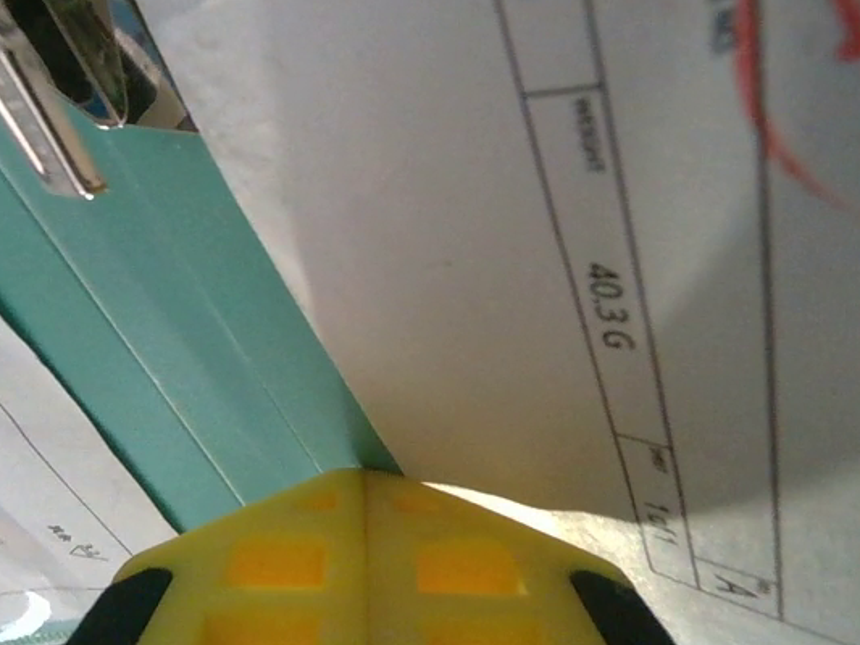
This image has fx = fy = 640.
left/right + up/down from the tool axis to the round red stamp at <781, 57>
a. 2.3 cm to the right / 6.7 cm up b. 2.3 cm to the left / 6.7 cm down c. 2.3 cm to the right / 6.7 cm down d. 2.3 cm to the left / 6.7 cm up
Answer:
a. 2.3 cm to the right / 6.7 cm up
